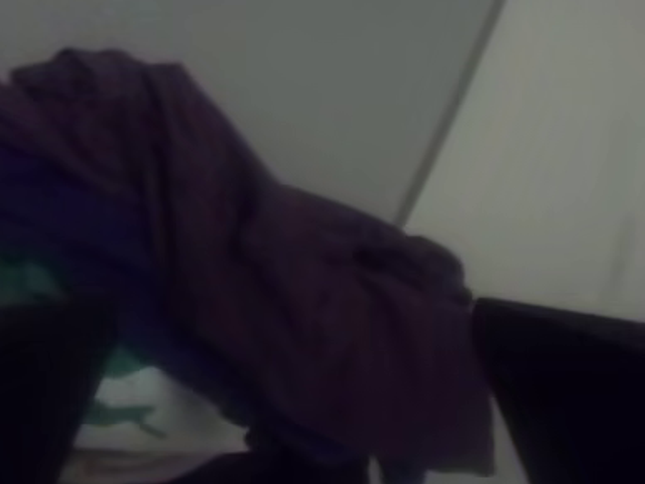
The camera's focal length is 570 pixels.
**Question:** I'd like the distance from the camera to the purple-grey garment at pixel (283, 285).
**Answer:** approximately 0.240 m

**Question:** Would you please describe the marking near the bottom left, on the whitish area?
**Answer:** It is an irregular green shape on a whitish background.

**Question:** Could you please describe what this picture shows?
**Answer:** It is a dim, blurry view of a dark purple cloth heaped with blue and green fabric against a pale grey background, with dark gripper jaws at the lower left and right.

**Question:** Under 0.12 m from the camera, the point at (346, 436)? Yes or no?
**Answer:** no

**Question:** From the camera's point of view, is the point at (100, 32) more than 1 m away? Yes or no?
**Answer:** no

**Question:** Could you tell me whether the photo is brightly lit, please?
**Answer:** No, the photo is quite dim.

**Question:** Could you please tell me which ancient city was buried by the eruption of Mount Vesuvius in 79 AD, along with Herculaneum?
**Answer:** That city was Pompeii.

